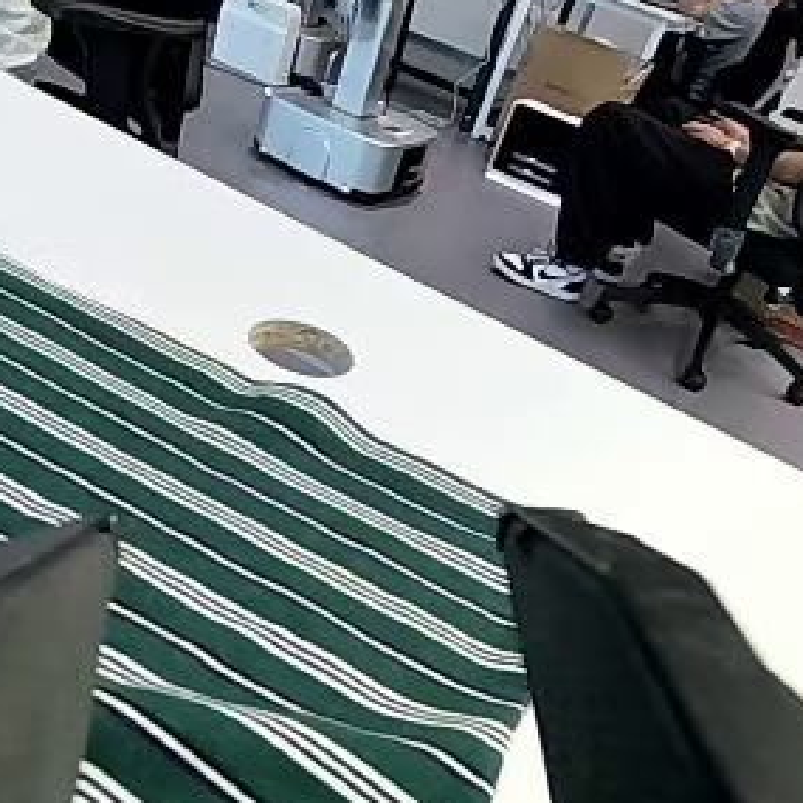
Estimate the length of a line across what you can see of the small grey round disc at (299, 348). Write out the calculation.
Real size ≈ 5.0 cm
Endpoints: (249, 331), (353, 366)
Size in pixels = √((353 - 249)² + (366 - 331)²) = 110 px
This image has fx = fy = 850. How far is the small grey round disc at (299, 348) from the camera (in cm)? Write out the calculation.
Depth = focal length × real size / size in pixels = 850 × 5.0 / 110 = 38.6 cm
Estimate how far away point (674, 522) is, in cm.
36.1
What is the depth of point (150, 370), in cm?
34.5
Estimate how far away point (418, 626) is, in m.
0.275
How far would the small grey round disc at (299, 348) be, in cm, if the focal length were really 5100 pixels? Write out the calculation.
Depth = focal length × real size / size in pixels = 5100 × 5.0 / 110 = 231.8 cm
